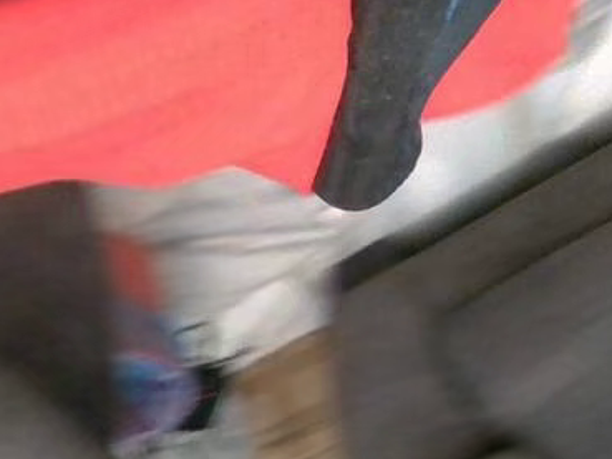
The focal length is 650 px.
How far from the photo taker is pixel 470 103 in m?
0.126

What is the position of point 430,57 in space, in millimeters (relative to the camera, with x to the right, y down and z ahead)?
(12, -17, 65)

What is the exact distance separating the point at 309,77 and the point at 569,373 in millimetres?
916

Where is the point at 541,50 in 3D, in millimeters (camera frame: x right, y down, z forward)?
(44, -34, 125)

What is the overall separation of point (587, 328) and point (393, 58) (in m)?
0.914

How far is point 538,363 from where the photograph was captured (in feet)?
2.974

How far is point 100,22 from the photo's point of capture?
0.064m

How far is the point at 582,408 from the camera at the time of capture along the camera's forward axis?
0.901 m

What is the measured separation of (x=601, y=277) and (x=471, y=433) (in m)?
0.271

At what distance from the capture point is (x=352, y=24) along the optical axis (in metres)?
0.062

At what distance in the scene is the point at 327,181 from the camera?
9.7 cm

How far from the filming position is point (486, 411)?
931mm

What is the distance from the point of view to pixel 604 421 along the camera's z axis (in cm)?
91.2

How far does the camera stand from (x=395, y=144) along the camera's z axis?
8.4 centimetres

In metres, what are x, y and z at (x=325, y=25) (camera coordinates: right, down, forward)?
(0.002, -0.020, 0.062)
